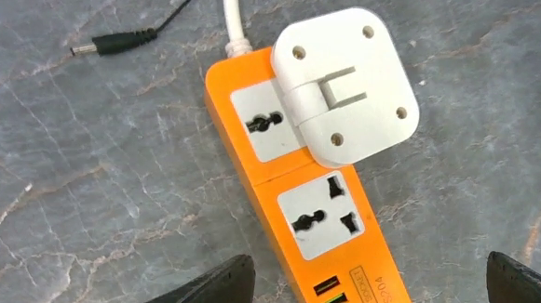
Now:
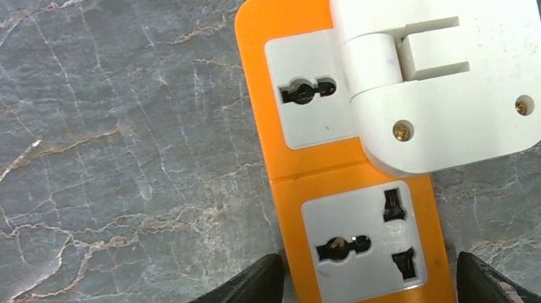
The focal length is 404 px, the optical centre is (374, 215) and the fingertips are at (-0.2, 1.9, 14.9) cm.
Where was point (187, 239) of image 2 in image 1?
[175, 241]
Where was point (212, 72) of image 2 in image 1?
[172, 113]
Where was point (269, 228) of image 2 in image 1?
[237, 222]
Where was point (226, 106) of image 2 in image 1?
[188, 138]
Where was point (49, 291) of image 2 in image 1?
out of view
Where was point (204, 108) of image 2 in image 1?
[170, 141]
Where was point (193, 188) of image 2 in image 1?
[172, 202]
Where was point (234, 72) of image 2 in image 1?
[189, 112]
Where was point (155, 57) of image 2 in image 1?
[122, 107]
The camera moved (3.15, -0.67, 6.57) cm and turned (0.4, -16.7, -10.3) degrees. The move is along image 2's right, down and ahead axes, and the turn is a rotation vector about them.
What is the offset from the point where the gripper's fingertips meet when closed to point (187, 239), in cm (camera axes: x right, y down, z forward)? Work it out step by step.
Match in image 1: (175, 241)
Lens distortion: small
Corrected for the turn = (175, 241) rotated by (-0.4, 16.7, 10.3) degrees = (304, 219)
Shift in x = 304 - 187 = 117 px
Pixels from centre = 304 - 374 = -70 px
Depth = (focal length × move right - pixels from centre × move ahead) / shift = (404 × 3.15 - (-70) × 6.57) / 117 = (1272.6 - (-459.9)) / 117 = 1732.5 / 117 = 14.8 cm
Right of the camera = (x - centre x) × depth / focal length = (187 - 374) × 14.8 / 404 = -6.9 cm
Down from the camera = (y - centre y) × depth / focal length = (239 - 215) × 14.8 / 404 = 0.9 cm
Offset = (right, down, depth) - fingertips = (-6.9, 0.9, 14.8) - (-0.2, 1.9, 14.9) = (-6.7, -1.0, -0.1) cm
Is that point where the fingertips would close? no
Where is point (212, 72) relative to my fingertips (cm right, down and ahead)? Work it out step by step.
Match in image 1: (172, 113)
Lens distortion: small
Corrected for the turn = (172, 113) rotated by (-0.4, 16.7, 10.3) degrees = (322, 103)
Shift in x = 322 - 212 = 110 px
Pixels from centre = 322 - 374 = -52 px
Depth = (focal length × move right - pixels from centre × move ahead) / shift = (404 × 3.15 - (-52) × 6.57) / 110 = (1272.6 - (-341.64)) / 110 = 1614.24 / 110 = 14.7 cm
Right of the camera = (x - centre x) × depth / focal length = (212 - 374) × 14.7 / 404 = -5.9 cm
Down from the camera = (y - centre y) × depth / focal length = (72 - 215) × 14.7 / 404 = -5.2 cm
Offset = (right, down, depth) - fingertips = (-5.9, -5.2, 14.7) - (-0.2, 1.9, 14.9) = (-5.7, -7.1, -0.2) cm
Is that point where the fingertips would close? no
